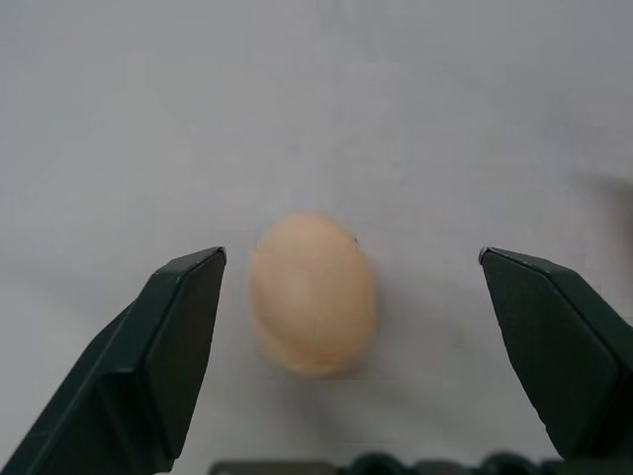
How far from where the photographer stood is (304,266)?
0.375 ft

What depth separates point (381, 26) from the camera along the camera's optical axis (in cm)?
19.8

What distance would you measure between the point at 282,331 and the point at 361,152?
9.0 centimetres

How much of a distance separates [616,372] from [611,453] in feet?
0.049

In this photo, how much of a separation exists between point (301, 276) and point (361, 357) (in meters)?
0.034

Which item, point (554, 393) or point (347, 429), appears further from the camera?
point (347, 429)

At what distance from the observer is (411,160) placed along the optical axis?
0.166 metres

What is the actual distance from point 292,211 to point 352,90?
69 mm

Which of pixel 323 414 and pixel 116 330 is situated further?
pixel 323 414

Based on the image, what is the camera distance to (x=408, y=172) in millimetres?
163

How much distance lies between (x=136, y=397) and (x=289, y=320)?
53 millimetres

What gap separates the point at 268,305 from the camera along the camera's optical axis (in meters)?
0.113

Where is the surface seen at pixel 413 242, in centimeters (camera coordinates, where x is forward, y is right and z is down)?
(14.7, 3.6, 0.1)

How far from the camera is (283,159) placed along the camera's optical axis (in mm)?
163

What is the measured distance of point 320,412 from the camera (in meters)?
0.115

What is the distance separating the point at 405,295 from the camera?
132 millimetres

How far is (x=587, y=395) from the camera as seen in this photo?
0.210ft

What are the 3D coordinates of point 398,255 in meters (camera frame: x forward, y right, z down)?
(0.144, 0.030, 0.006)

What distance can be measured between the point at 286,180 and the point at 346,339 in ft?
0.245

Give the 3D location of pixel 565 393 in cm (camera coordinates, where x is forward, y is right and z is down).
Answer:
(6.9, 4.5, 2.8)

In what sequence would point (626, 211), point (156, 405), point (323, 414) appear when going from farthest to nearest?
point (626, 211) → point (323, 414) → point (156, 405)

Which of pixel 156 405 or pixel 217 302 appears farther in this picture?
pixel 217 302

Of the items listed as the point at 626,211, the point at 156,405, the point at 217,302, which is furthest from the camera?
the point at 626,211
